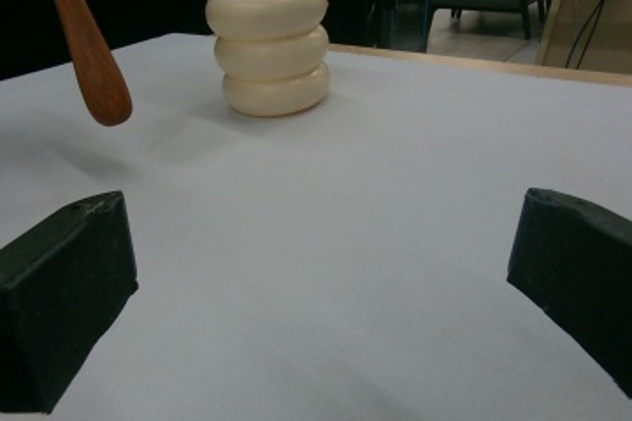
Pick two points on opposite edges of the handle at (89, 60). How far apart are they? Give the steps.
Real span ≈ 2.3 cm
Edges: (74, 66), (109, 54)
Apparent span = sqrt((109 - 74)^2 + (66 - 54)^2) = 37 px
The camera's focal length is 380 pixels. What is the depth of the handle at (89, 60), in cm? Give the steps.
Depth = focal length * real span / apparent span = 380 * 2.3 / 37 = 23.6 cm
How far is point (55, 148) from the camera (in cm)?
33.8
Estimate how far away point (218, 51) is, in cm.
32.8
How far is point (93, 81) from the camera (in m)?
0.248
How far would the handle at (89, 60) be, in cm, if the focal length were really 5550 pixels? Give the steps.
Depth = focal length * real span / apparent span = 5550 * 2.3 / 37 = 345.0 cm
